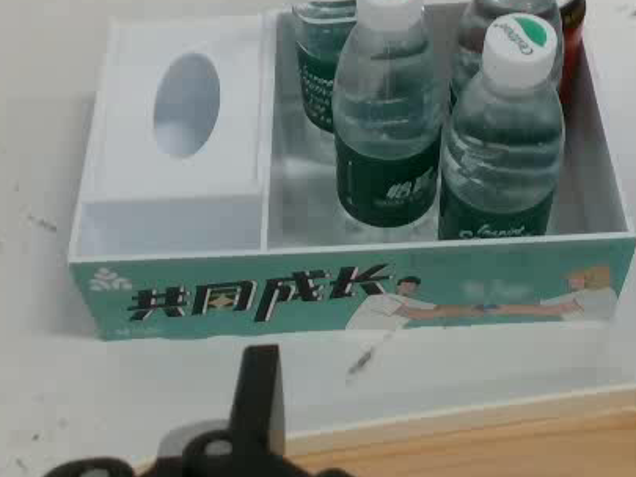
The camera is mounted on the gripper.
Given 0.4 metres, is the surface at <465, 317> nearer the camera than that? Write 1 for yes and 0 for no.
0
Report the depth value at the surface at <33, 276>. No need to be exact.
About 0.59 metres.
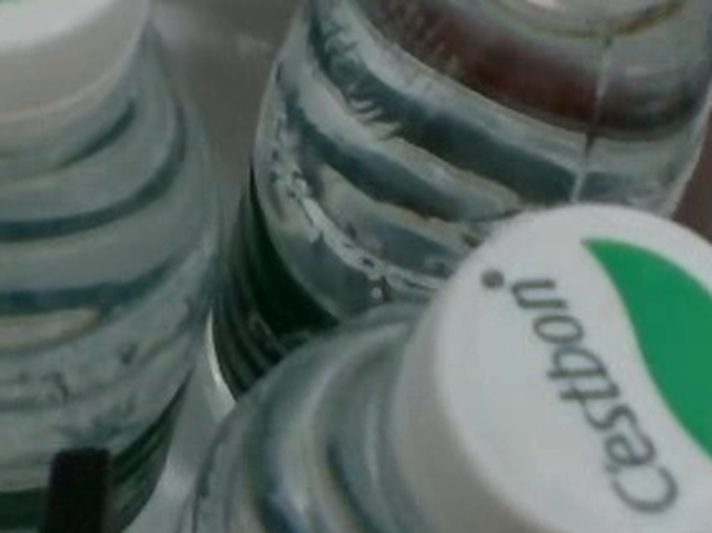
Given 0.19 metres, is the surface at <400, 453> nearer the camera than that? Write 1 for yes and 0 for no.
1
Report the depth value at the surface at <395, 337>. No need to be exact.
About 0.16 metres.
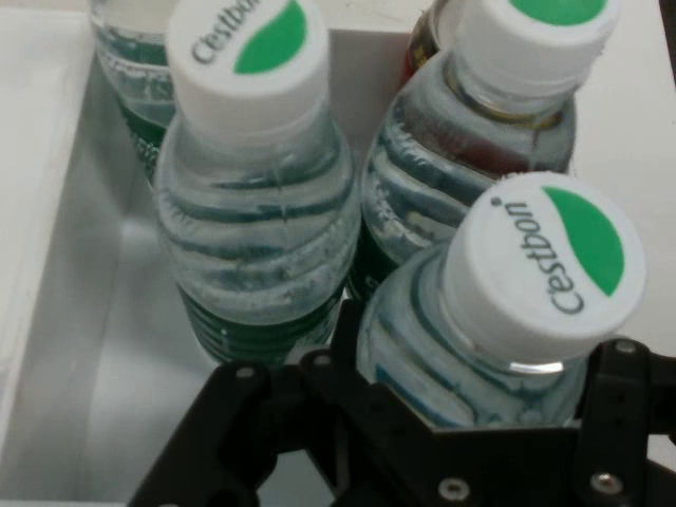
Given 0.37 metres, is the surface at <283, 303> nearer the camera than that? Write 1 for yes and 0 for no.
1
Report the depth value at the surface at <500, 37>. No need to be exact.
About 0.13 metres.
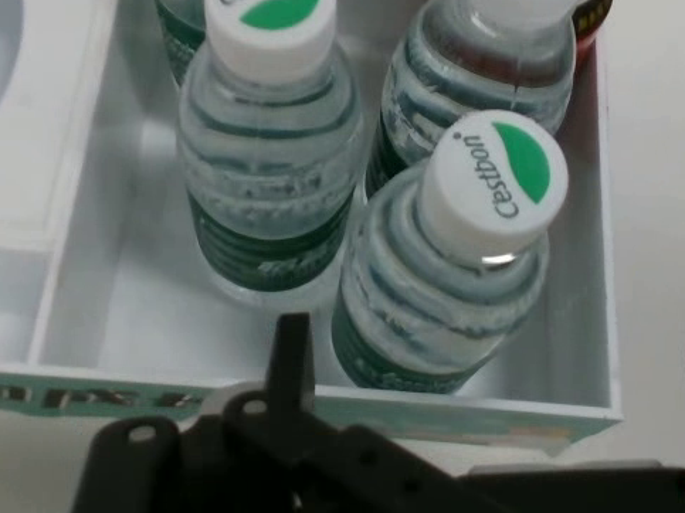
Given 0.53 metres, is the surface at <647, 347> nearer the camera than that? Write 1 for yes and 0 for no.
1
Report the depth value at the surface at <336, 128>. No need to be exact.
About 0.24 metres.
